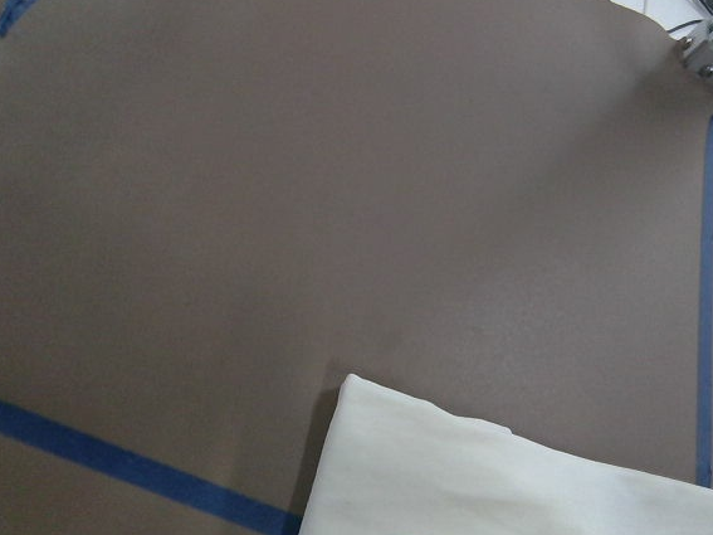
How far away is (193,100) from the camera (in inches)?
11.39

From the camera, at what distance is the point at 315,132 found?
303mm

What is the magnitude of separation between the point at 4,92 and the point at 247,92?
107mm

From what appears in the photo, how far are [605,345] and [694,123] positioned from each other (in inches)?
8.06

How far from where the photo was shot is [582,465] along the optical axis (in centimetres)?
26.9

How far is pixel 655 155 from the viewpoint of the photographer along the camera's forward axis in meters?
0.38

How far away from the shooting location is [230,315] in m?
0.25

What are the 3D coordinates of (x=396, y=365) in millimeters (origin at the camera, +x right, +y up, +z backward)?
(18, -44, -263)

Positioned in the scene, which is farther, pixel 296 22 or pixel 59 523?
pixel 296 22

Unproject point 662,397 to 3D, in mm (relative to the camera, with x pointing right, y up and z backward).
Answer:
(159, -67, -299)

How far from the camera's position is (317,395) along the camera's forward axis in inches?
9.71

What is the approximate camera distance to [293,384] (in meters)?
0.25

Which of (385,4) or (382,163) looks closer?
(382,163)

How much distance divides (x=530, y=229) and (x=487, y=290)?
0.165 ft

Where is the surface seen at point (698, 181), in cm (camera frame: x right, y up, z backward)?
(22.7, 5.7, -38.0)

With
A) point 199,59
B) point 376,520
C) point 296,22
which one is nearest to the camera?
point 376,520

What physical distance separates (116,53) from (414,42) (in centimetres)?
16.8

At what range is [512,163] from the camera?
0.34 m

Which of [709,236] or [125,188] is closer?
[125,188]

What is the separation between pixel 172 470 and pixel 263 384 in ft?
0.15

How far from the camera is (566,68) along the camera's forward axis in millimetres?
387

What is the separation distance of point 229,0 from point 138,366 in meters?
0.21

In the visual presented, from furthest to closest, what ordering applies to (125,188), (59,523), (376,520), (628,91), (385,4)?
(628,91)
(385,4)
(125,188)
(376,520)
(59,523)
